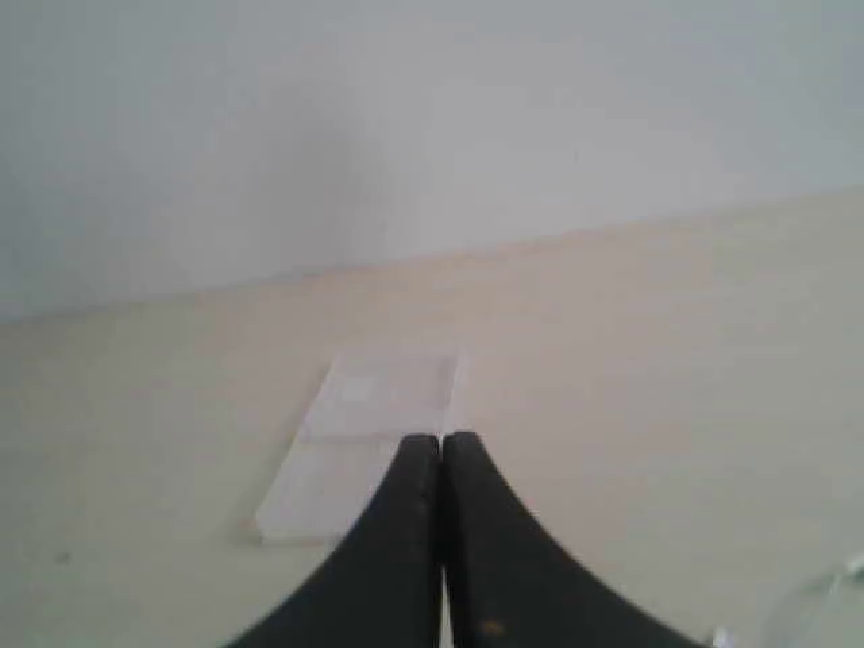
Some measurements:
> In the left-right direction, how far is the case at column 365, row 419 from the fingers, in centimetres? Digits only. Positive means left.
4.6
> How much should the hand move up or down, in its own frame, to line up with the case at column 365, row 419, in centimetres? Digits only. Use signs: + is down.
18.0
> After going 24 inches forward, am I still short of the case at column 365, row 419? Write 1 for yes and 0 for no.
0
